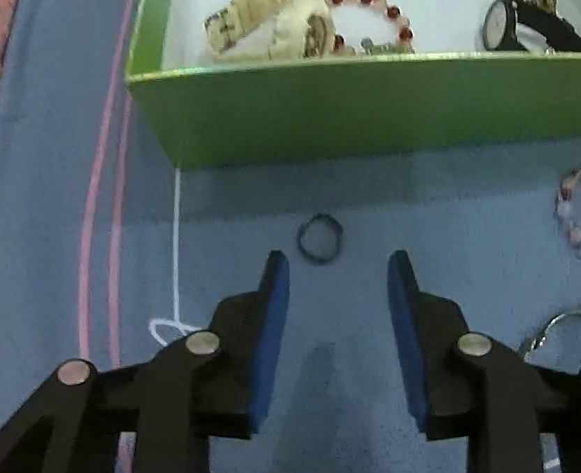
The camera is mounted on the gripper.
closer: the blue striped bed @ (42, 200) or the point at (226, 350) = point at (226, 350)
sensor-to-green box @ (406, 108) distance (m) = 0.160
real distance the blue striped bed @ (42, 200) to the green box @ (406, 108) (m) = 0.181
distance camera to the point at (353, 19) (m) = 0.223
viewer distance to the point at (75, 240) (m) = 0.190
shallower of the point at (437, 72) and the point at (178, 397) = point at (178, 397)
